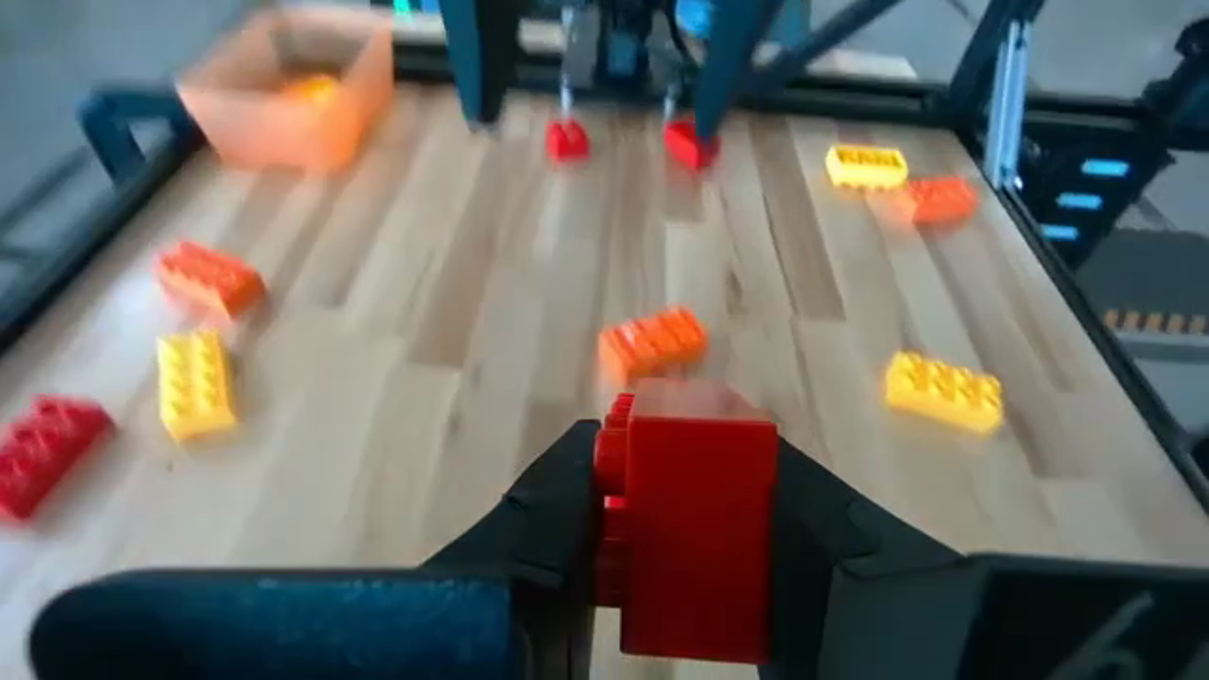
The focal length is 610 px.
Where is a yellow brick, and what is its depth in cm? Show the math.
Location: (937, 390)
Endpoints: (937, 419), (953, 366)
Apparent span = sqrt((953 - 937)^2 + (419 - 366)^2) = 55 px
True span: about 3.5 cm
Distance from the camera = focal length * true span / apparent span = 610 * 3.5 / 55 = 38.8 cm
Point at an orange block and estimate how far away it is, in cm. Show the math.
Location: (208, 276)
Endpoints: (160, 259), (260, 300)
Apparent span = sqrt((260 - 160)^2 + (300 - 259)^2) = 108 px
True span: about 7.0 cm
Distance from the camera = focal length * true span / apparent span = 610 * 7.0 / 108 = 39.5 cm
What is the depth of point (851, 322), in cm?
44.0
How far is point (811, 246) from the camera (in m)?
0.497
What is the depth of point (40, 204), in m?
1.825
